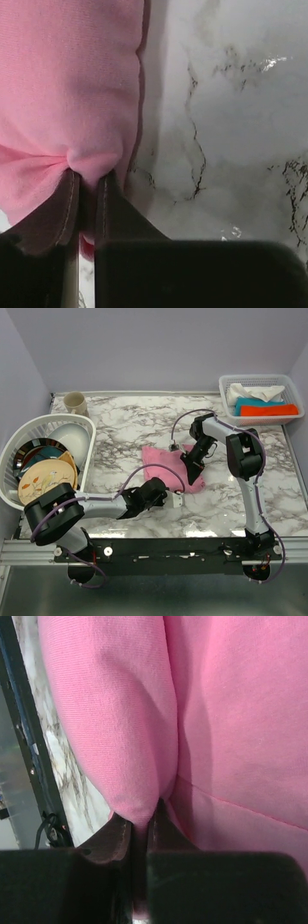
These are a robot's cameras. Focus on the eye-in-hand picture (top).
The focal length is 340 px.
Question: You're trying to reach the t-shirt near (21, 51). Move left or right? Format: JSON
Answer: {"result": "left"}

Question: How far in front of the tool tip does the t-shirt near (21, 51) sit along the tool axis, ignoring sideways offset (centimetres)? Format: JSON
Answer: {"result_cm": 1.9}

